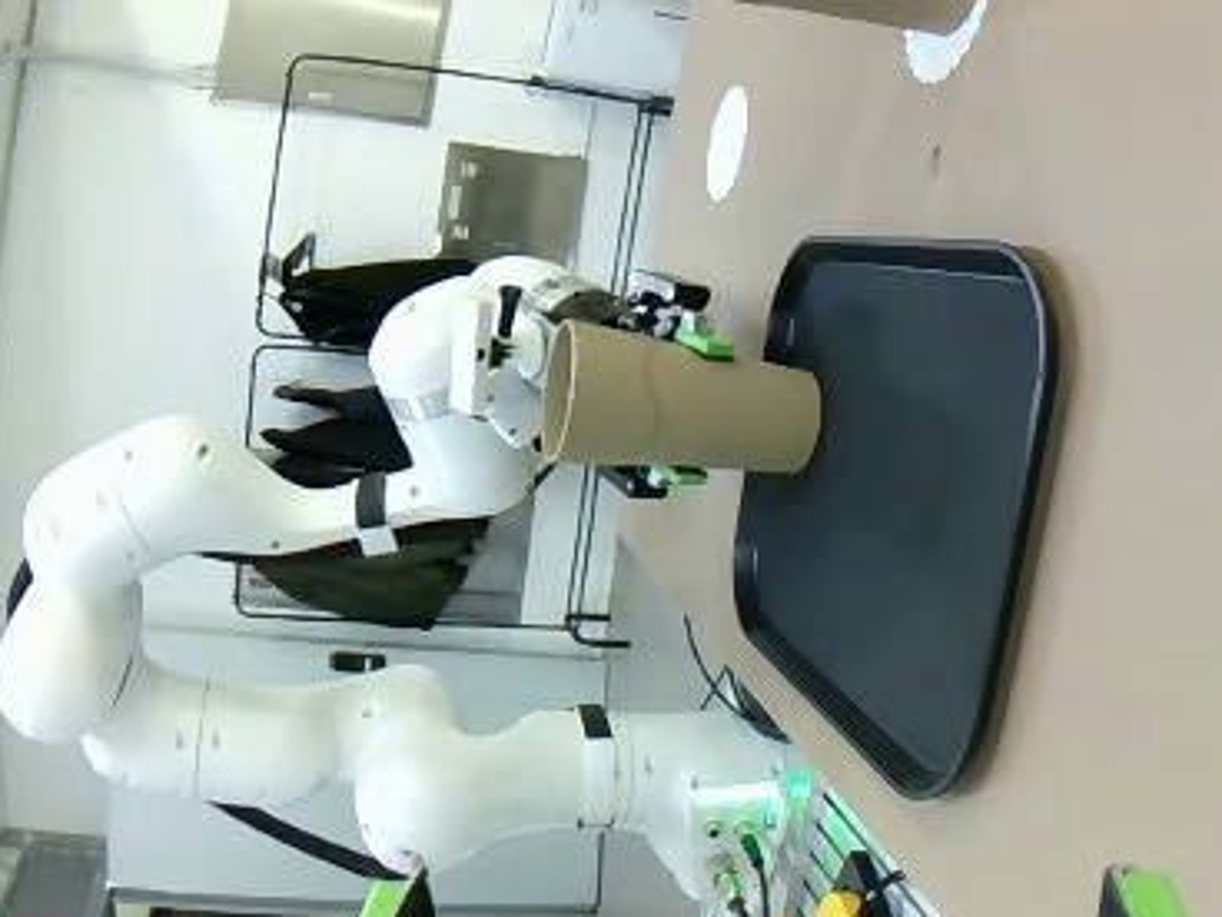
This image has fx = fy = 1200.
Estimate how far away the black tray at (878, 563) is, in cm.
63.2
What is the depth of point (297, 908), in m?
4.564
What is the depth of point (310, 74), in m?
3.826
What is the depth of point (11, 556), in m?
3.984
